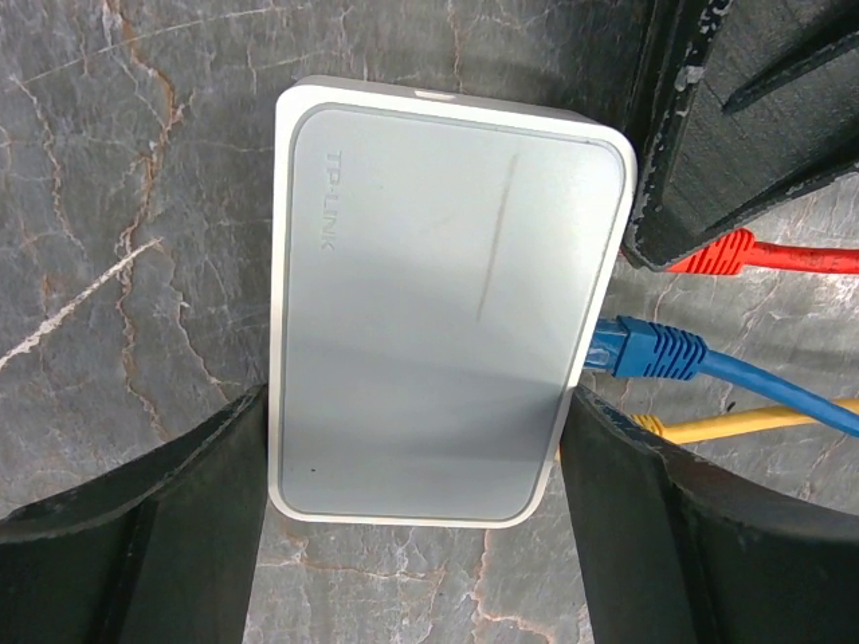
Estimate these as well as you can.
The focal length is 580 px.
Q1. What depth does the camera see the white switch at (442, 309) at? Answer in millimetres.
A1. 122 mm

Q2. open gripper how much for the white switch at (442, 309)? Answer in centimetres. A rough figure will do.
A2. 7 cm

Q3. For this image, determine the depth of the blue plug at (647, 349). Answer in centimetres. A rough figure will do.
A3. 14 cm

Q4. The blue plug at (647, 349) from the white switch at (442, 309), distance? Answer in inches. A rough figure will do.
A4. 2 in

